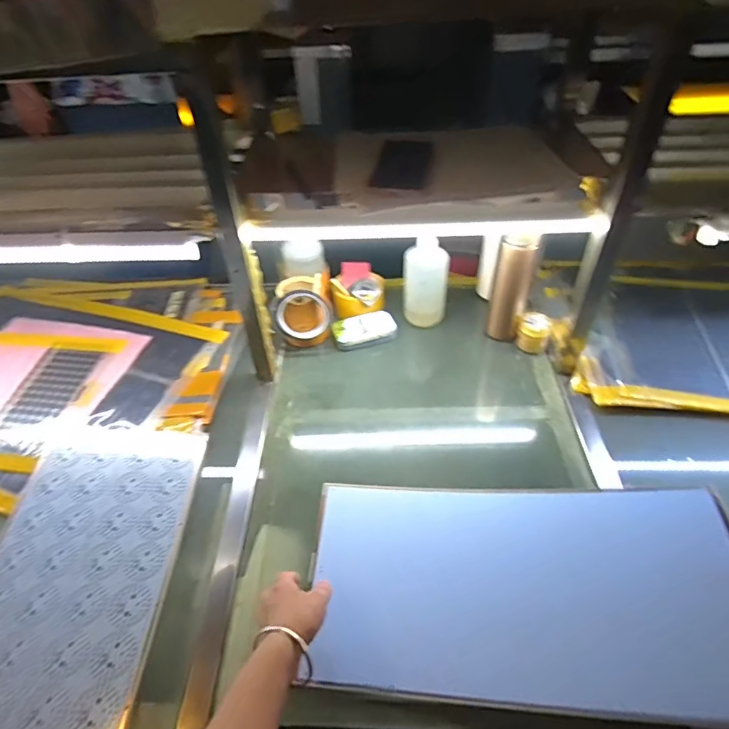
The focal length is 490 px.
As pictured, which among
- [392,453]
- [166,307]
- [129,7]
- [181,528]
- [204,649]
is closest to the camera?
[204,649]

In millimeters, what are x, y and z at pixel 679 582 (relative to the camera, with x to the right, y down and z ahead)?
(347, 241, 555)

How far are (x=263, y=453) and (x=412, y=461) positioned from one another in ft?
0.744

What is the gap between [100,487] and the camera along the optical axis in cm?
69.9

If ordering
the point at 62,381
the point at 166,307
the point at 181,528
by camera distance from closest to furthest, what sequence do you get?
the point at 181,528 < the point at 62,381 < the point at 166,307

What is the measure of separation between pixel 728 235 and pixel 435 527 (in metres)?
0.543

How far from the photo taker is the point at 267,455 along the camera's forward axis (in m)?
0.739

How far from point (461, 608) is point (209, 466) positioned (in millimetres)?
395

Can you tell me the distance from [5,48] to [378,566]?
1.644 m

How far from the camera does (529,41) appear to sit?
1656mm

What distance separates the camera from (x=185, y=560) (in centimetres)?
62.6

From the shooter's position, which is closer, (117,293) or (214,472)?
(214,472)

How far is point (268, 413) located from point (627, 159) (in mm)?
622

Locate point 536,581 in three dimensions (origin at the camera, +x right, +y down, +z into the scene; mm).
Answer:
(201, 255, 586)

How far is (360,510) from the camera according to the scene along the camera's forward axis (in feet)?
2.165

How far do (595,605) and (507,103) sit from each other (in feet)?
5.828

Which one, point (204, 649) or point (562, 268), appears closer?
point (204, 649)

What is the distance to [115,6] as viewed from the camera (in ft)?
3.867

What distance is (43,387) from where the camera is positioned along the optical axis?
82.6 centimetres

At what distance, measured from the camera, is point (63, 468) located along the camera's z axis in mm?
720

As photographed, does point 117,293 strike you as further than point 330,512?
Yes

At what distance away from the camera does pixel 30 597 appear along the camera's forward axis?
0.596m

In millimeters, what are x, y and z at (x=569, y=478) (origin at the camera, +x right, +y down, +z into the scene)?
(286, 159, 694)
